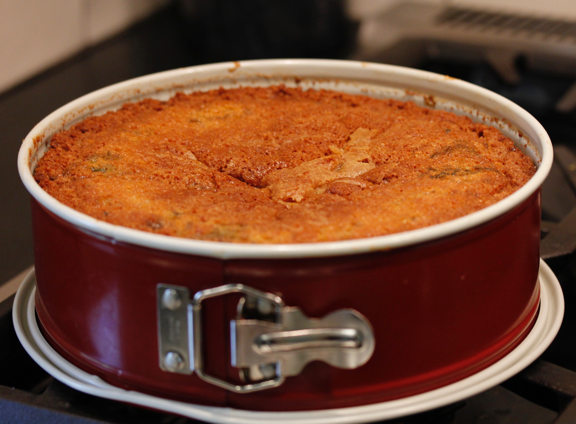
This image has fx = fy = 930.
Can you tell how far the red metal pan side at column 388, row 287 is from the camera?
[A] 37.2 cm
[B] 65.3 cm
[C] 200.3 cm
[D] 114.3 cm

[A] 37.2 cm

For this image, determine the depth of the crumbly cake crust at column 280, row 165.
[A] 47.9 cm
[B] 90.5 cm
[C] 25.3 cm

[A] 47.9 cm

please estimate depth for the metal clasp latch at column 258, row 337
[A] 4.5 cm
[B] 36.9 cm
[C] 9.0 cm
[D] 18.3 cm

[B] 36.9 cm

